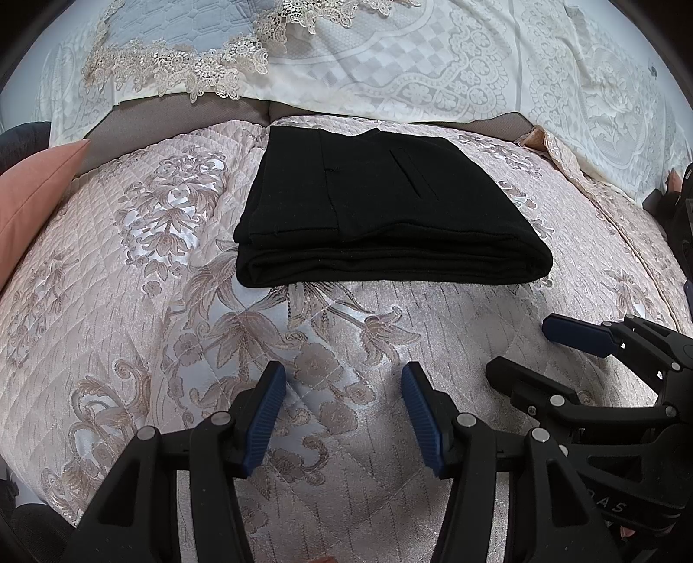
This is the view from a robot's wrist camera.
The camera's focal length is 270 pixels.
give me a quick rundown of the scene A folded black cloth lies on a pale pink quilted cover with a floral pattern. White lacy fabric is draped along the back, and there's a salmon-coloured cushion at the left. Black gripper fingers with blue pads reach in from the bottom, with more black gripper parts at the right.
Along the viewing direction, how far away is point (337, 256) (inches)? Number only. 5.7
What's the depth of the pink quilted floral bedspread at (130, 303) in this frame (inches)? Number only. 6.1
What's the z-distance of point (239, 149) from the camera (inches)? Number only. 12.9
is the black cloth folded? Yes, the black cloth is folded up.
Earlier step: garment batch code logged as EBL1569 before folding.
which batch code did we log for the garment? The logged batch code was EBL1569.
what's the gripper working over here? a quilted floral cover
